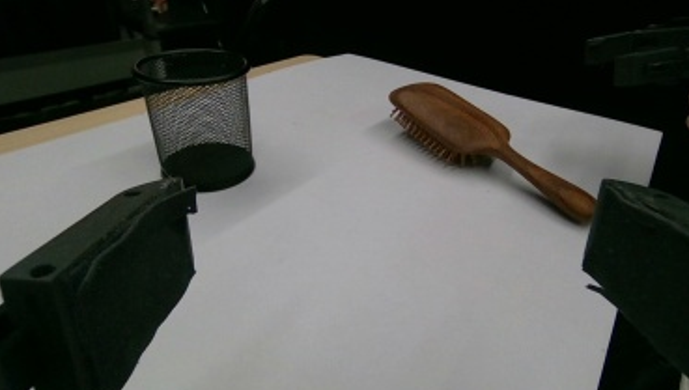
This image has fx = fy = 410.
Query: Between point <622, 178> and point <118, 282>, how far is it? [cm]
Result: ~47.0 cm
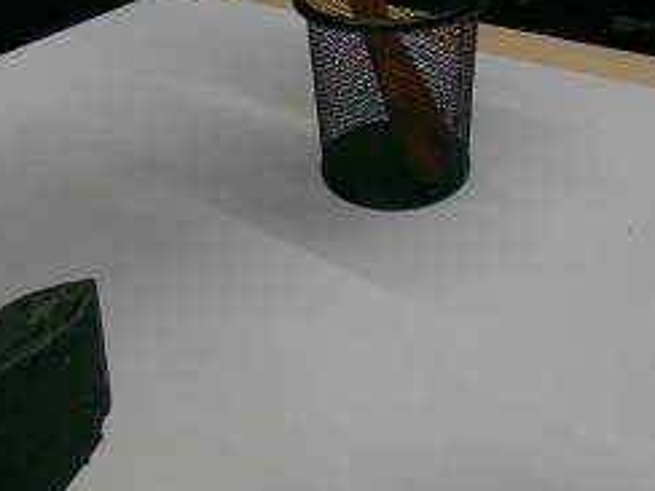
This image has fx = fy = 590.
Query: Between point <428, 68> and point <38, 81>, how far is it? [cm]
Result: ~33.8 cm
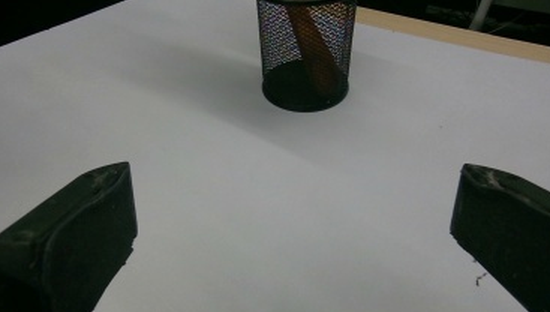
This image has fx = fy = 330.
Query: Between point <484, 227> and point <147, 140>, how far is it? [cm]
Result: ~25.3 cm
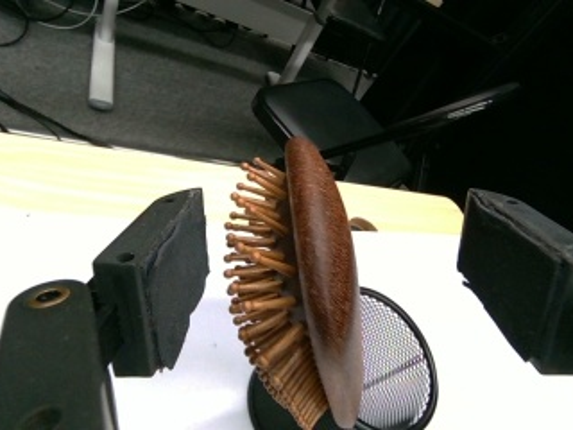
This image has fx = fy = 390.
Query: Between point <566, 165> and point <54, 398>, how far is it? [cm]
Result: ~132.0 cm
